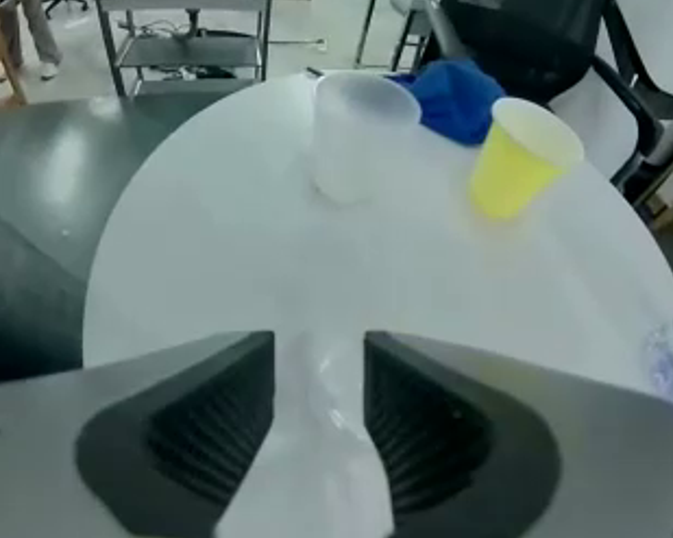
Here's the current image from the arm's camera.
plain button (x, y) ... Not found.
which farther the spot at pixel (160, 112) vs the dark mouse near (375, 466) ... No dark mouse visible.
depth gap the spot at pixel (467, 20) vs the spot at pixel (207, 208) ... 40.0cm.
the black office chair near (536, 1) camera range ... 56.8cm.
